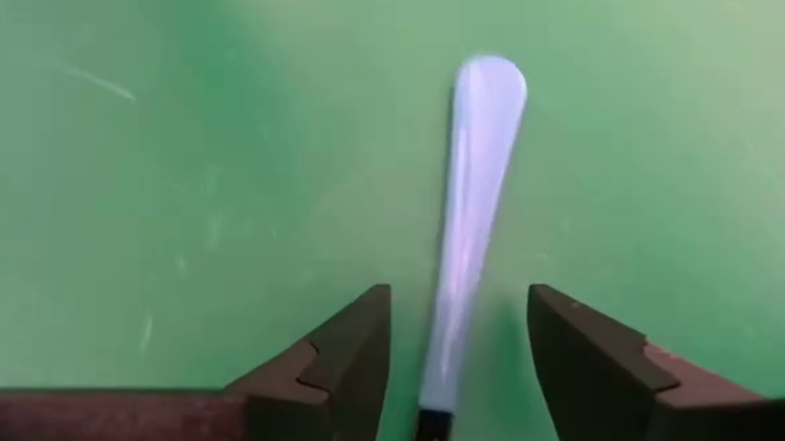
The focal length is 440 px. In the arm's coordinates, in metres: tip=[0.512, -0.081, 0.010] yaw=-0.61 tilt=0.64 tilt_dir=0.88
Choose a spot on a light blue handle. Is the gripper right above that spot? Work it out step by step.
Light blue handle: at (468, 222)
Spot straight below the gripper: (456, 301)
Offset right in the image ≈ 0.004 m
Offset up in the image ≈ 0.022 m
Image right, in the arm's axes = (cos(yaw), sin(yaw)) = (cos(-0.61), sin(-0.61)) = (0.820, -0.573)
Image up, in the arm's axes = (-sin(yaw), cos(yaw)) = (0.573, 0.820)
Move = offset right × image right + offset up × image up = 0.004 × (0.820, -0.573) + 0.022 × (0.573, 0.820) = (0.016, 0.016) m
Target = tip + move = (0.512, -0.081) + (0.016, 0.016) = (0.528, -0.065) m
Distance to move = √(0.016² + 0.016²) = 0.023 m
Lined up (within 0.02 m)? 0.023 ≥ 0.02, so no
